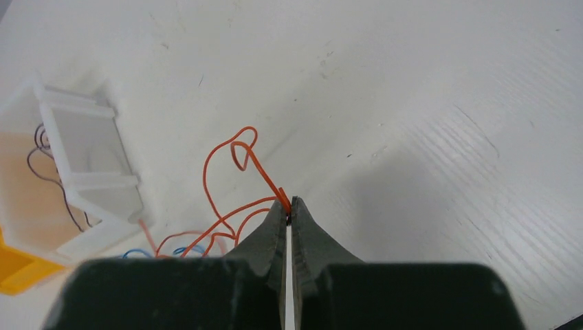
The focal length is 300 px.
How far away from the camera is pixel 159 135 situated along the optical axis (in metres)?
0.337

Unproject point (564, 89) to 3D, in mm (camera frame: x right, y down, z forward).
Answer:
(191, -52, 199)

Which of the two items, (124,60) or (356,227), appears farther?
(124,60)

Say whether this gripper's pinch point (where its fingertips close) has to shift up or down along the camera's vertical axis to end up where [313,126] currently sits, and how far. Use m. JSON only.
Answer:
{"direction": "up", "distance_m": 0.053}

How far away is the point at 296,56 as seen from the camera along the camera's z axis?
10.85 inches

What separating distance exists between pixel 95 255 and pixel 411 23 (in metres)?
0.437

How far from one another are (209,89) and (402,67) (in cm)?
19.1

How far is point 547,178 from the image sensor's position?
7.91 inches

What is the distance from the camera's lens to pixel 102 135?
0.336m

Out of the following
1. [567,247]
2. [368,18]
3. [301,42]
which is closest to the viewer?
[567,247]

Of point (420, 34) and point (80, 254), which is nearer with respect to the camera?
point (420, 34)

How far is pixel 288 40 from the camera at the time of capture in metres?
0.279

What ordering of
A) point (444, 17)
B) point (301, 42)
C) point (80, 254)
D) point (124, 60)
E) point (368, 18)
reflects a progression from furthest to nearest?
point (124, 60) → point (80, 254) → point (301, 42) → point (368, 18) → point (444, 17)

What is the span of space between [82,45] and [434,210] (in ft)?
1.534

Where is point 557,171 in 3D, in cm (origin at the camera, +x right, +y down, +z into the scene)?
(18.7, 0.4, 19.9)

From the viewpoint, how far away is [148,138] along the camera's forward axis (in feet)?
1.126

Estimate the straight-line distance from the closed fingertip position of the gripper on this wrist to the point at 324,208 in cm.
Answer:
12.0

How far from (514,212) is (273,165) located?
0.195 m

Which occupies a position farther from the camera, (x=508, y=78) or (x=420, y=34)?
(x=420, y=34)

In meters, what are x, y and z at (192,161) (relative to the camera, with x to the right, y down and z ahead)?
(-0.101, -0.004, 0.319)

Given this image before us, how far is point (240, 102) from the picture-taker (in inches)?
11.71

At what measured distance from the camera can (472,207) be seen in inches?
8.59

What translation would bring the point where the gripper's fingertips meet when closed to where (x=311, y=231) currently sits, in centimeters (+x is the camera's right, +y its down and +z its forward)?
(0.9, 0.4, -5.2)

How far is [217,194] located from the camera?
30.6 centimetres

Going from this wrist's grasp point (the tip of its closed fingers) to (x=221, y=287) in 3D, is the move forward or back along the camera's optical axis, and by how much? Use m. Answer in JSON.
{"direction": "back", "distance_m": 0.119}

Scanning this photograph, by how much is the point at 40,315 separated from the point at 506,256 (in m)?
0.561

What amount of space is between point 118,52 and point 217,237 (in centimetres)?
26.3
